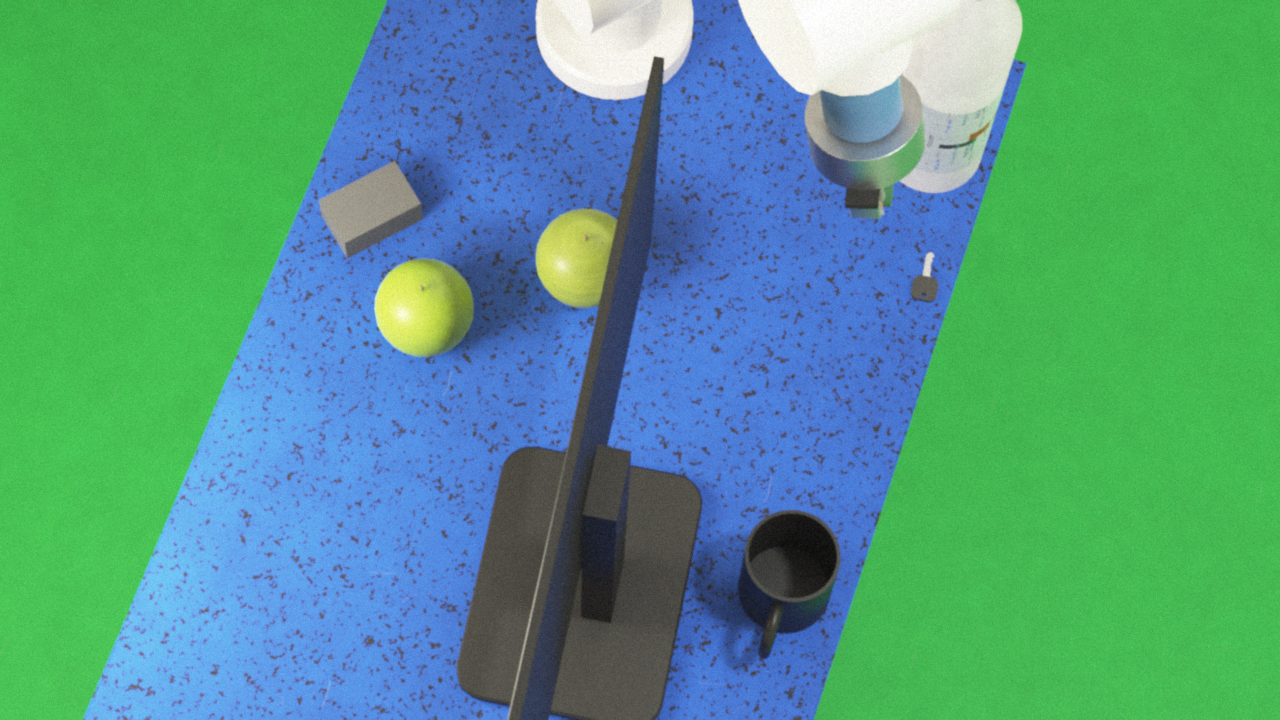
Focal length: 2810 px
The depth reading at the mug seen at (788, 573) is 7.6 ft.
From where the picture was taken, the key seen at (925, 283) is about 7.9 ft away.
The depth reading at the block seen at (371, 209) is 7.8 ft.
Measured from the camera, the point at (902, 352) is 7.8 ft away.
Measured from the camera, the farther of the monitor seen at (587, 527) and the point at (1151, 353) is the point at (1151, 353).
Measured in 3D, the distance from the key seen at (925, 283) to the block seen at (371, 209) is 1.6 ft.
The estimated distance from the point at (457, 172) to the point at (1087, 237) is 3.1 ft.
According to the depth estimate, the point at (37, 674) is 9.6 ft from the camera.
